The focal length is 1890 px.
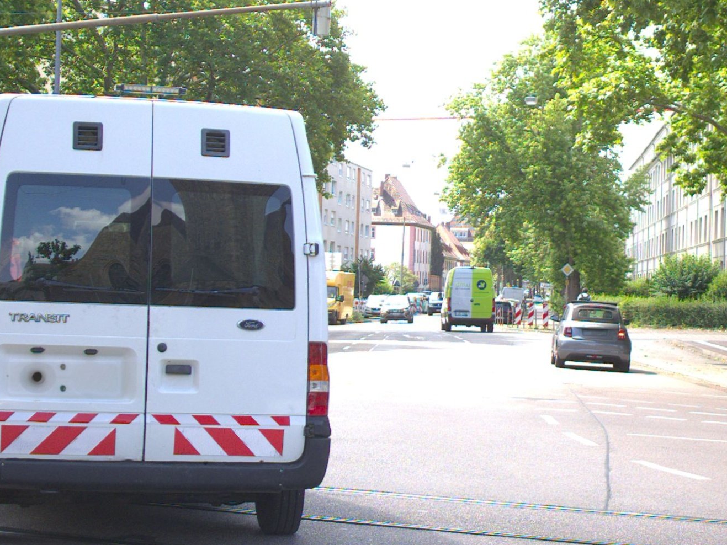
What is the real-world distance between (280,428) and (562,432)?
983 centimetres

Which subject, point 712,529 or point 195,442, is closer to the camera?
point 195,442

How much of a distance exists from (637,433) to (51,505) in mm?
10086

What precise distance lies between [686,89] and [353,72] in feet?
64.3

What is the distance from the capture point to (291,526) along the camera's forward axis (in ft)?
32.2

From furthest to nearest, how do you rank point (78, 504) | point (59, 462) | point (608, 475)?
point (608, 475) → point (78, 504) → point (59, 462)

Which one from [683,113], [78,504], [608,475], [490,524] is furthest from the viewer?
[683,113]

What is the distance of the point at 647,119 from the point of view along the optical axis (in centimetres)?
5635

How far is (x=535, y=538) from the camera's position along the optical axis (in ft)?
35.4

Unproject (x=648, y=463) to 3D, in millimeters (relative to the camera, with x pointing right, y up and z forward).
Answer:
(2364, -1575, 15621)

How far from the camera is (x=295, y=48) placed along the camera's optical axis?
237ft

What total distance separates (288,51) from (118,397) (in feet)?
198

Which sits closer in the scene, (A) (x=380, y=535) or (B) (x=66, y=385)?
(B) (x=66, y=385)

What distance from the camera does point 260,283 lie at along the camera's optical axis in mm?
11892

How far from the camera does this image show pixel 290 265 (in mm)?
9898

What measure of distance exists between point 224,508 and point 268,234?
1399mm

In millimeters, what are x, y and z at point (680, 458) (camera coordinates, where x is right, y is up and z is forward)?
(2748, -1597, 16322)

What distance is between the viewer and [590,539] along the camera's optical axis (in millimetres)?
10956

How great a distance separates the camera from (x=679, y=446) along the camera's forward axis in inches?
690

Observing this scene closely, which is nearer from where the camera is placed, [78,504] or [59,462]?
[59,462]

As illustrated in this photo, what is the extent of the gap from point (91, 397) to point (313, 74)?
57.1 m

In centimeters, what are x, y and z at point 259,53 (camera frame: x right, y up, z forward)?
(-366, 765, 6655)

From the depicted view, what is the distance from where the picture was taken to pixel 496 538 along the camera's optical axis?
10738 millimetres
